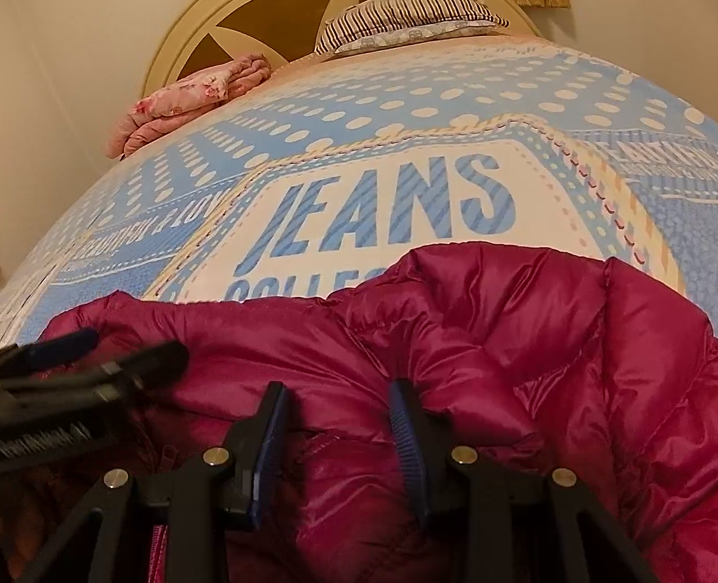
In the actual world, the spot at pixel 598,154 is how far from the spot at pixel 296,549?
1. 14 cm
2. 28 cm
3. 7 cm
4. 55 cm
2. 28 cm

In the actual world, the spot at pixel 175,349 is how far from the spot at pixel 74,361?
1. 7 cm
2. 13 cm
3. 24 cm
1. 7 cm

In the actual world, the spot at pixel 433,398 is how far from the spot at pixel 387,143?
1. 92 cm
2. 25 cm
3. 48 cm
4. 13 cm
2. 25 cm

